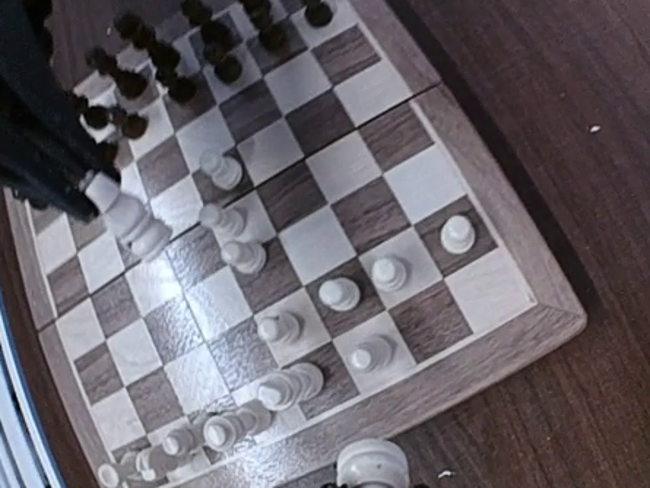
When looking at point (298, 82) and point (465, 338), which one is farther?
point (298, 82)

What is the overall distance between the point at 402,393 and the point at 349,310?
0.156 ft

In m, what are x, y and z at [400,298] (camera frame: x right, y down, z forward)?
(0.036, 0.026, 0.233)

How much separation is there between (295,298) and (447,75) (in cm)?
15.3

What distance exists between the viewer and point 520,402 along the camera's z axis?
234 millimetres

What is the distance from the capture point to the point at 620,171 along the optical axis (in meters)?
0.237

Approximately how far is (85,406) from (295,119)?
210 millimetres

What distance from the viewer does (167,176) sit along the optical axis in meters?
0.275

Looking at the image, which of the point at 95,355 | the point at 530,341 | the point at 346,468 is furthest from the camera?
the point at 95,355

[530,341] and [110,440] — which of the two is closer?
[530,341]

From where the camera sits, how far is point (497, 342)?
21.9cm

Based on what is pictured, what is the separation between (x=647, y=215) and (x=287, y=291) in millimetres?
199

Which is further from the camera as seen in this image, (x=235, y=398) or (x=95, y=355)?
(x=95, y=355)

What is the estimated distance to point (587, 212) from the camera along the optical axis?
0.785 ft

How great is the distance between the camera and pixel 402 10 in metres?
0.283

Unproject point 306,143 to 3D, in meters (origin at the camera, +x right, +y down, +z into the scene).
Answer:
(-0.010, -0.052, 0.256)

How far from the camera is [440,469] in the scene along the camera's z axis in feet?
0.782

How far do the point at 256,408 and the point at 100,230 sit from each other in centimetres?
14.2

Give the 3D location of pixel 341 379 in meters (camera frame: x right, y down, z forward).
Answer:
(0.007, 0.065, 0.234)

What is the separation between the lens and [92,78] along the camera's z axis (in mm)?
305

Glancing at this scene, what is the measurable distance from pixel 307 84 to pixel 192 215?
95mm

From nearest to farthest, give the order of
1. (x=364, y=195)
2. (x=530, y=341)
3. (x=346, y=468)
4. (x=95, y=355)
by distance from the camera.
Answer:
(x=346, y=468) < (x=530, y=341) < (x=364, y=195) < (x=95, y=355)

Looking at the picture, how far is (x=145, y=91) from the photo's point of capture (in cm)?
29.1
